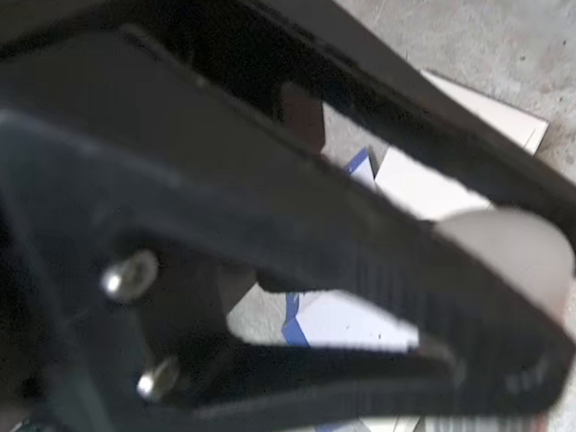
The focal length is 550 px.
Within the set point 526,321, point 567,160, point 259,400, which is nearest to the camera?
point 526,321

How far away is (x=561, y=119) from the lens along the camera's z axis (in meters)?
0.293

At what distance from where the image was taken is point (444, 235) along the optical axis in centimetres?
7.0

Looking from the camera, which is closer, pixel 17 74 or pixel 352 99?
pixel 17 74

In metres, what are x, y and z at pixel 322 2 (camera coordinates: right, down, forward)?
(0.008, -0.036, 0.105)

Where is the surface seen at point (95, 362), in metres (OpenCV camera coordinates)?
(-0.028, 0.021, 0.095)

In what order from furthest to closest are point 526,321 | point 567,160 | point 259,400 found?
1. point 567,160
2. point 259,400
3. point 526,321

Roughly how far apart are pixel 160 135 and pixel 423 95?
4.3 cm

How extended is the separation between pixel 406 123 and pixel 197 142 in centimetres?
3.7

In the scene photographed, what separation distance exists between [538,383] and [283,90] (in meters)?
0.068

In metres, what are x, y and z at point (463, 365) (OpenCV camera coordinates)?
(0.025, 0.020, 0.073)

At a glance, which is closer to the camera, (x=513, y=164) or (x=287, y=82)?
(x=513, y=164)

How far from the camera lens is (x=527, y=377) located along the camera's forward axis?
2.77 inches

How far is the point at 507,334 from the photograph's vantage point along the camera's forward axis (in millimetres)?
68

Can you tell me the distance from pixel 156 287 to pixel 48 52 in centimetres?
3.3

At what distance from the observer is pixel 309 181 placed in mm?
72

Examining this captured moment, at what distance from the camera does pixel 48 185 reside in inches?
2.97

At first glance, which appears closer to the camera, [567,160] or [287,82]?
[287,82]

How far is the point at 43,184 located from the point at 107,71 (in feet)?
0.050

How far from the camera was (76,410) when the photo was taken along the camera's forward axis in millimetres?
105

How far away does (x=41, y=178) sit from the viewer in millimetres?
75

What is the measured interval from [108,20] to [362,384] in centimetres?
6.3

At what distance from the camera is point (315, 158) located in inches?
2.93
